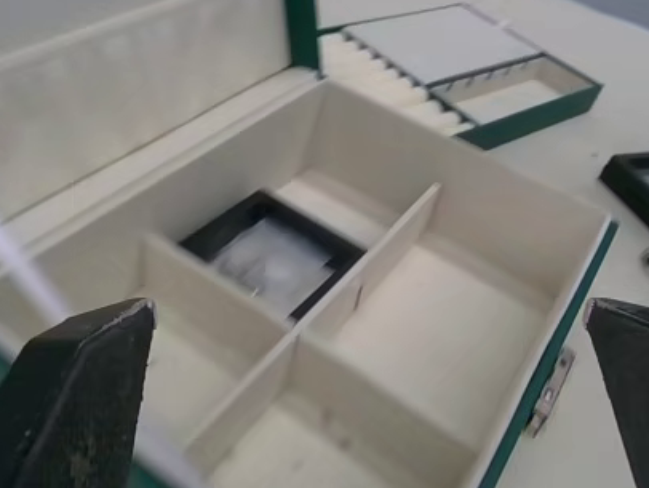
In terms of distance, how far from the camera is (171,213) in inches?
10.54

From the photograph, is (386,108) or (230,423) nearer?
(230,423)

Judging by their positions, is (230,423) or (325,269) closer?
(230,423)

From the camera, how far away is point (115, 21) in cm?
23.9

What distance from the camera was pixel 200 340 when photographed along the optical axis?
263 mm

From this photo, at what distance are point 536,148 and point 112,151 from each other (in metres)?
0.303

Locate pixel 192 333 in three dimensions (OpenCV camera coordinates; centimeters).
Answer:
(-5.6, 3.8, 26.5)

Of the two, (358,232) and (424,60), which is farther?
(424,60)

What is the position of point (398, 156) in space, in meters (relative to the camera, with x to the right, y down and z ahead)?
(0.039, -0.046, 0.332)

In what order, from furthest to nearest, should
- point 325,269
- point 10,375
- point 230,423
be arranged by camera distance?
point 325,269, point 230,423, point 10,375

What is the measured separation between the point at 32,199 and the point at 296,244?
0.122 meters

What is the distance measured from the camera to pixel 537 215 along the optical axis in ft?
1.000

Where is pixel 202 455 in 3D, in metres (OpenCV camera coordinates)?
(-0.040, 0.070, 0.205)

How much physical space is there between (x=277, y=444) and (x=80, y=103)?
0.148 metres

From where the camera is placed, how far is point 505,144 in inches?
17.35

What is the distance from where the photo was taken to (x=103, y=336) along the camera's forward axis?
81 mm

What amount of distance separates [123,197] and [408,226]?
134 millimetres

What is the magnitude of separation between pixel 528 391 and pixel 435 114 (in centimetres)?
24.4

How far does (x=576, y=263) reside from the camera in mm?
305

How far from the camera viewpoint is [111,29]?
237mm

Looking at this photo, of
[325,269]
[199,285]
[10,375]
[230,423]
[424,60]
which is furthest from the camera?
[424,60]

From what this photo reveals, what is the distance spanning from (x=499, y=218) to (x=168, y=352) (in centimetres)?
17.4

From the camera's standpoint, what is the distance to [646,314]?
0.292 ft
